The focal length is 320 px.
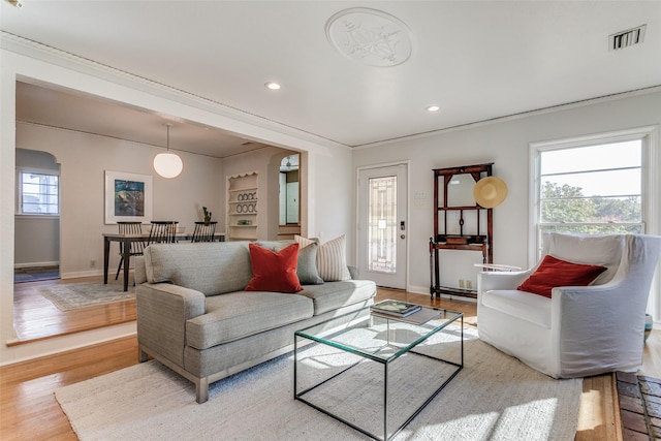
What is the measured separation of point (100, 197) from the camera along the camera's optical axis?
566 cm

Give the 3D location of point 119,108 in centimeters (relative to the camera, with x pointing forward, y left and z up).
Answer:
(422, 275, 145)

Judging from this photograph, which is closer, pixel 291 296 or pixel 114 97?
pixel 291 296

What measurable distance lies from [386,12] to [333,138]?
3.07 meters

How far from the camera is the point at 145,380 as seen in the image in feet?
6.90

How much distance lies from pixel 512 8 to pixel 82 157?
633cm

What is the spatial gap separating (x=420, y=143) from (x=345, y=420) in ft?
13.3

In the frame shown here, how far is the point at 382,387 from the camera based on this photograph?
2.06 metres

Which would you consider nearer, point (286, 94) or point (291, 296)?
point (291, 296)

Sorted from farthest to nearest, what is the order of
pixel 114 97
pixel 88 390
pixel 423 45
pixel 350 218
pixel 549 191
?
1. pixel 350 218
2. pixel 549 191
3. pixel 114 97
4. pixel 423 45
5. pixel 88 390

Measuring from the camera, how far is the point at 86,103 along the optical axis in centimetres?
407

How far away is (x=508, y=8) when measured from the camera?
2.04m

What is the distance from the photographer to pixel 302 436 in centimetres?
157

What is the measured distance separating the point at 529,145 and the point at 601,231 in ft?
4.01

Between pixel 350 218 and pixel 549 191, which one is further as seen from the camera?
pixel 350 218

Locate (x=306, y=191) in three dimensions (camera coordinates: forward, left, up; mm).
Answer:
(4875, 365, 435)

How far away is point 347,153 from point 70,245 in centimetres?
486

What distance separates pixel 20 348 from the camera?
2.39 metres

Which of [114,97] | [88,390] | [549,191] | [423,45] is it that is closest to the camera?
[88,390]

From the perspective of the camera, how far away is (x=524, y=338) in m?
2.39

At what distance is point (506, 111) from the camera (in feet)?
12.6

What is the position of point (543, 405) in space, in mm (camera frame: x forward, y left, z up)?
(1840, -1211, -1050)

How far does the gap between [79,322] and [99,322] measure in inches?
7.4
